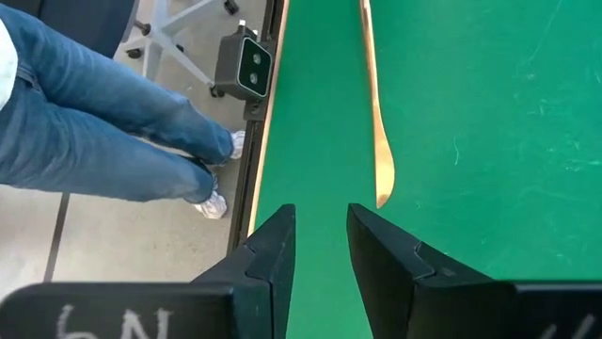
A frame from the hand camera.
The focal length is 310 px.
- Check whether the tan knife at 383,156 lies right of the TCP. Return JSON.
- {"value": true}
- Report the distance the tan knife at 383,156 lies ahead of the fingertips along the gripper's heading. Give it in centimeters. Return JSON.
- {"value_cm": 14}
